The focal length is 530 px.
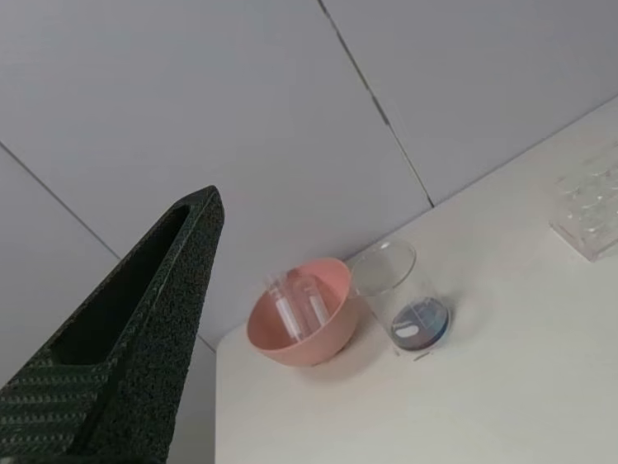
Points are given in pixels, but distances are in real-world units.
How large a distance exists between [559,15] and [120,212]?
62.9 centimetres

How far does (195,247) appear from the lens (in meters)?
0.106

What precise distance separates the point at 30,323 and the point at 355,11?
59.4 cm

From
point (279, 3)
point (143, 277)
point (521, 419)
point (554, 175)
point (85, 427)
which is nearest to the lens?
point (85, 427)

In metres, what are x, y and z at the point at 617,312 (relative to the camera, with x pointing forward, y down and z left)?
(0.480, 0.079, -0.300)

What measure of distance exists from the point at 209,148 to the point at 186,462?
579 mm

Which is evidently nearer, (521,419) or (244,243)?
(521,419)

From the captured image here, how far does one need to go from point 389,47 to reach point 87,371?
0.646 metres

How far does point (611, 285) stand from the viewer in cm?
50.4

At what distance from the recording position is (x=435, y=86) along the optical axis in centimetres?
69.1

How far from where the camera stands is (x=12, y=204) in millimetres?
692

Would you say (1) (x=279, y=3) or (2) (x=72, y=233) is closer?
(1) (x=279, y=3)

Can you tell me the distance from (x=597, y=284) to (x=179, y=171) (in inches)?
20.22

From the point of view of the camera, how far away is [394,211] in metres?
0.783

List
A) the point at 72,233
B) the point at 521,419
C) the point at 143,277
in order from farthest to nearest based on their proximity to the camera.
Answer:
the point at 72,233
the point at 521,419
the point at 143,277

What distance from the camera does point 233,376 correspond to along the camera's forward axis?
2.432ft

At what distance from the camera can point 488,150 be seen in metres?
0.752

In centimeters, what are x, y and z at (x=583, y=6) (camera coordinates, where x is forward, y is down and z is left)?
(65.7, -30.3, -36.7)

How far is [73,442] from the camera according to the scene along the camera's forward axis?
0.070 m

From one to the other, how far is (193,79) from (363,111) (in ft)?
0.698

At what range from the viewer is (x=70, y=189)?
69.4 cm

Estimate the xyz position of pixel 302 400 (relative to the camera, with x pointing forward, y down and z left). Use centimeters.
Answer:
(63.7, 19.8, 0.5)
